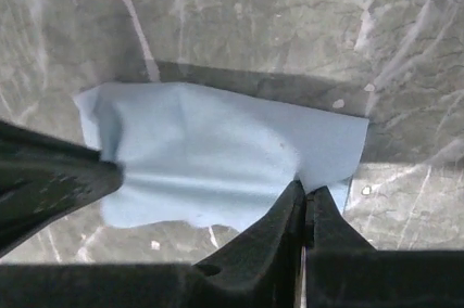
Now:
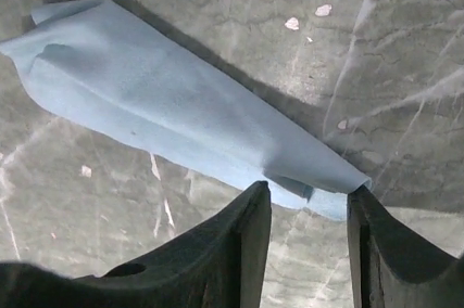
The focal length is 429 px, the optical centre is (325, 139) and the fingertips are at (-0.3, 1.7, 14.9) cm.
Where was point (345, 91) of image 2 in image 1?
[364, 164]
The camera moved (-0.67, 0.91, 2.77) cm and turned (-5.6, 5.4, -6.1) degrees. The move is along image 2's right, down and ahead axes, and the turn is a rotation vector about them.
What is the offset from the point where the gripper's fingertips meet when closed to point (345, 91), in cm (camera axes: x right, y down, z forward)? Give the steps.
In image 1: (364, 164)
Lens distortion: small
With the camera's turn undone = (364, 164) rotated by (5.6, -5.4, 6.1) degrees = (323, 124)
Disparity in y = 124 - 91 = 33 px
Pixels from centre = 124 - 139 = -15 px
Depth = (focal length * move down - pixels from centre * move ahead) / disparity = (429 * 0.91 - (-15) * 2.77) / 33 = (390.39 - (-41.55)) / 33 = 431.94 / 33 = 13.1 cm
Right of the camera = (x - centre x) * depth / focal length = (345 - 325) * 13.1 / 429 = 0.6 cm
Down from the camera = (y - centre y) * depth / focal length = (91 - 139) * 13.1 / 429 = -1.5 cm
From the fingertips = (right, down, depth) - fingertips = (0.6, -1.5, 13.1) - (-0.3, 1.7, 14.9) = (0.9, -3.2, -1.8) cm
Would closing now pinch that exact spot? no
